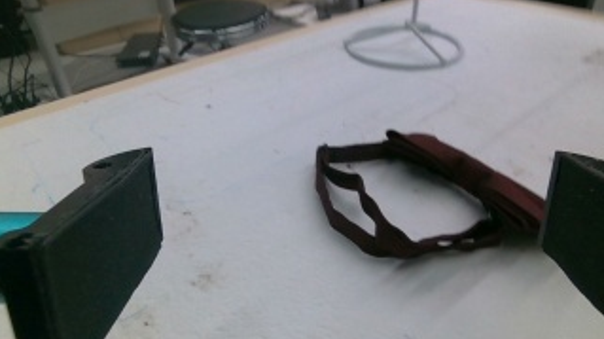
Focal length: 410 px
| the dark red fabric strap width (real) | 11.2 cm |
